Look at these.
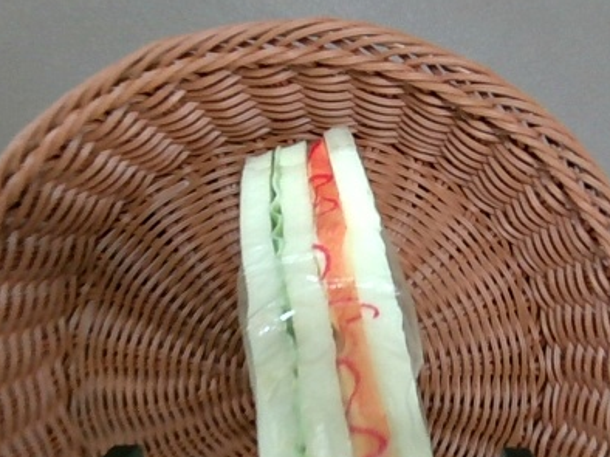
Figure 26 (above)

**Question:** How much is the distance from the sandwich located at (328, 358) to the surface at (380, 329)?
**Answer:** 1.8 centimetres

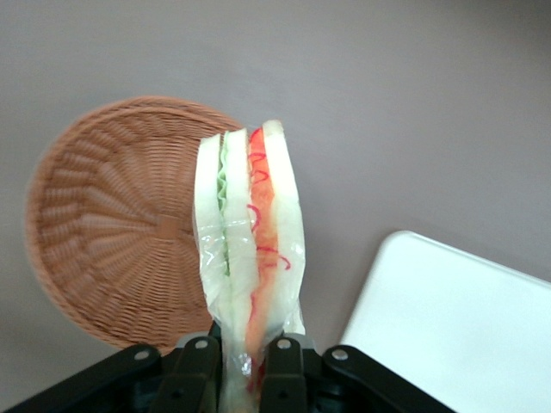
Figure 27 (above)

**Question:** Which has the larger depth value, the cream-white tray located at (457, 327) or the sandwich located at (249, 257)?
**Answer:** the cream-white tray

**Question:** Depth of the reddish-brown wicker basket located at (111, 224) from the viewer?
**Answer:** 40.4 centimetres

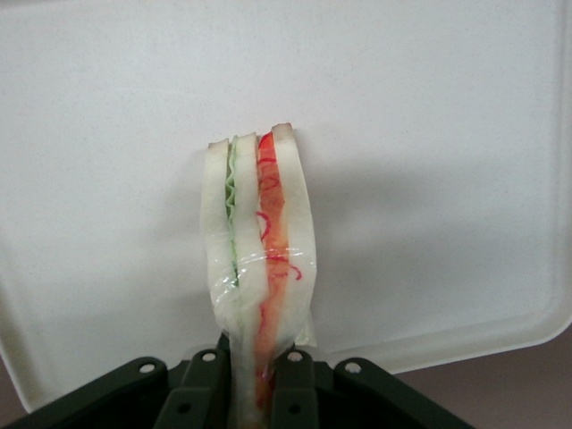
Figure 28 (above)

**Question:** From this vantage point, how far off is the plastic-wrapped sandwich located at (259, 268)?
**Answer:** 13.2 centimetres

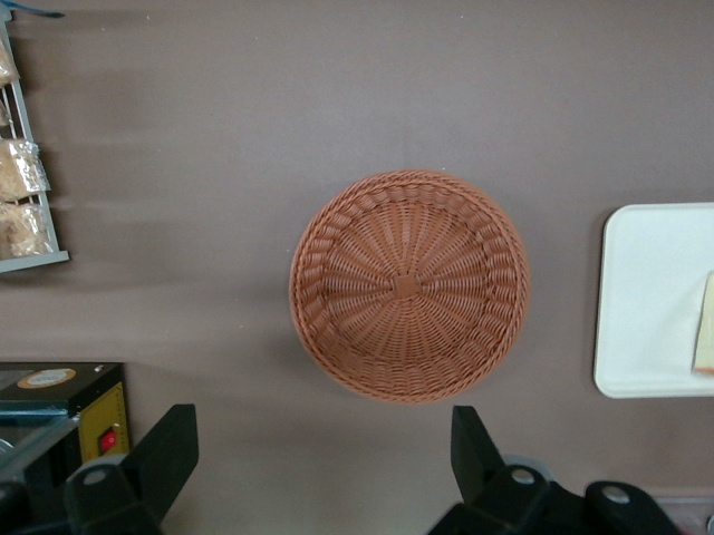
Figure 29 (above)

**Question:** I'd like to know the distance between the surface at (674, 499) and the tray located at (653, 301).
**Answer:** 30.8 centimetres

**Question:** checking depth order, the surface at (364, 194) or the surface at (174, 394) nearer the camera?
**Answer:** the surface at (364, 194)

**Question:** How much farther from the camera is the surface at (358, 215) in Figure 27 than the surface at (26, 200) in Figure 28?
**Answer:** 23.1 centimetres

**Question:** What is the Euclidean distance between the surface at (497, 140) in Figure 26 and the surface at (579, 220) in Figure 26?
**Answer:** 4.5 centimetres

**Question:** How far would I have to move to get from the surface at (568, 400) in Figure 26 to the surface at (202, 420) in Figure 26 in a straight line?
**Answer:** 16.9 centimetres

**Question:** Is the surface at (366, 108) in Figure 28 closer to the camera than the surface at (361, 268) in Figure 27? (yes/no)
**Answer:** yes

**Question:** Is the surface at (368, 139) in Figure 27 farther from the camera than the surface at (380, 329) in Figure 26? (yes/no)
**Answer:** yes

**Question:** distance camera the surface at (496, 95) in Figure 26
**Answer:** 22.0 centimetres

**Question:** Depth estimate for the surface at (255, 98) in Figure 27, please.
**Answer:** 40.3 centimetres

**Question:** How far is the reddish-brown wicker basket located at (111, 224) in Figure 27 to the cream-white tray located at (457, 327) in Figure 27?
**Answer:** 48.0 centimetres

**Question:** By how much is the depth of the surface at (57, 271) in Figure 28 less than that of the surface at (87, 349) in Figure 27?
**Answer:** 22.4 centimetres

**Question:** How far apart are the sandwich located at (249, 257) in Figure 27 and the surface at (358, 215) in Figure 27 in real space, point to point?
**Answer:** 32.2 centimetres

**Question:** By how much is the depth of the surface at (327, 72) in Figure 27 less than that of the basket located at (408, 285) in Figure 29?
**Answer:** 16.9 centimetres

